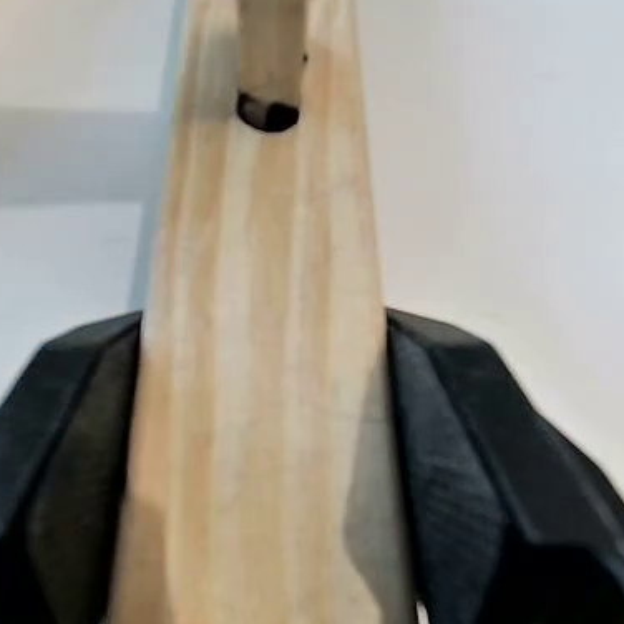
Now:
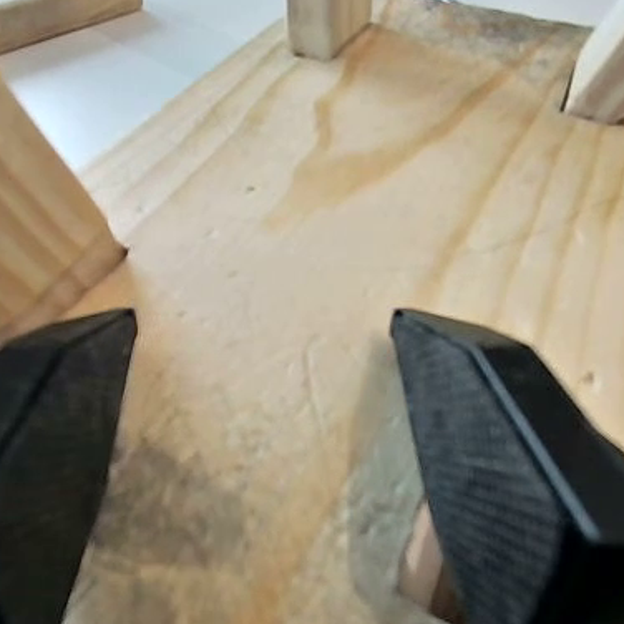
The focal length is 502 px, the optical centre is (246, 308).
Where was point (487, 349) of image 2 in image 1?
on the gripper
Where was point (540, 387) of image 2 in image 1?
on the gripper
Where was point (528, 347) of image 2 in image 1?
on the gripper
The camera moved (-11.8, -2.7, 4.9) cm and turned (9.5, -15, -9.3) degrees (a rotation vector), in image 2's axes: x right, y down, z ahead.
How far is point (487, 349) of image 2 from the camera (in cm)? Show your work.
Same point in image 1: it moves with the camera, so can't triangulate
Depth by eye ≈ 6.9 cm
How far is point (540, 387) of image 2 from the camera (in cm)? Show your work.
Same point in image 1: it moves with the camera, so can't triangulate
Depth by eye ≈ 6.4 cm
